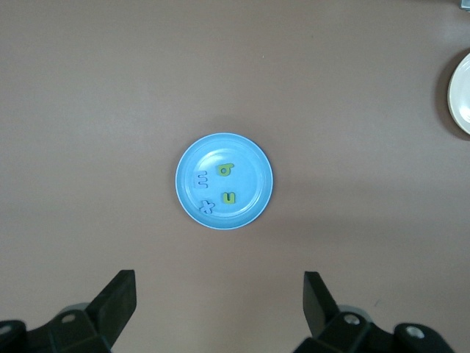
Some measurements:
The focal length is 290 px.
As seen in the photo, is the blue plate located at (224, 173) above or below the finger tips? Above
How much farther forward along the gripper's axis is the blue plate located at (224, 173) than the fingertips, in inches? 17.5 inches
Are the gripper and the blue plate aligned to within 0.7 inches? No
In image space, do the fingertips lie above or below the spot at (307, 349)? Above
